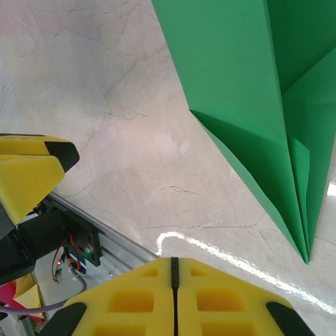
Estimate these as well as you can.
Query: How far away from the viewer does point (x=227, y=103) sit?
Result: The depth is 16.7 centimetres.
Query: What's the distance to point (x=79, y=310) from the camera position?
Result: The camera is 6.1 centimetres from point (x=79, y=310).
Query: Distance, point (x=27, y=286) to point (x=227, y=103)?
Result: Somewhere around 90.2 centimetres.
Query: Estimate how far point (x=79, y=310) lies from point (x=328, y=314) in the physical scene.
Result: Somewhere around 18.6 centimetres.
Query: Of point (x=131, y=102) and point (x=27, y=286), which lies nearer to the camera?
Result: Point (x=131, y=102), by the look of it.
Query: How far would I have to move to get from point (x=108, y=223) to point (x=67, y=46) in a straight line?
Result: About 21.4 centimetres.
Query: How far back from the lens is point (x=328, y=314)?
Result: 18.0 centimetres or so.
Query: As seen in the photo, which lies farther from the camera: point (x=108, y=223) or point (x=67, y=46)?
Result: I'd go with point (x=108, y=223).
